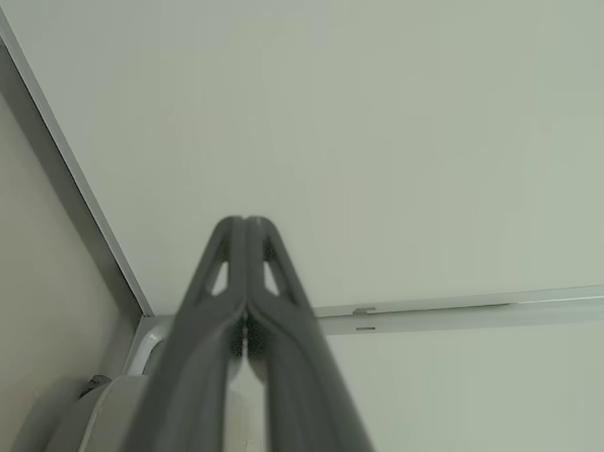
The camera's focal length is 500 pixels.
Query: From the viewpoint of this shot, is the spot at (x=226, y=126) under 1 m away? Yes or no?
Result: Yes.
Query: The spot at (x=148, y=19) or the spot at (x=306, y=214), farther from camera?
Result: The spot at (x=306, y=214).
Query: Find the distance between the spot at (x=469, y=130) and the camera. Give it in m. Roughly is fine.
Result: 0.71 m.
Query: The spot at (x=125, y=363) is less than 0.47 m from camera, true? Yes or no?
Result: No.
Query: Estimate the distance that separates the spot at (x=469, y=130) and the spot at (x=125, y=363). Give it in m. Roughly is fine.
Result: 0.75 m.
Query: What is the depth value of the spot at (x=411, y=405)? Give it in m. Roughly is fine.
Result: 1.00 m.
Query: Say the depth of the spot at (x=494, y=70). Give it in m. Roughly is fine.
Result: 0.66 m.
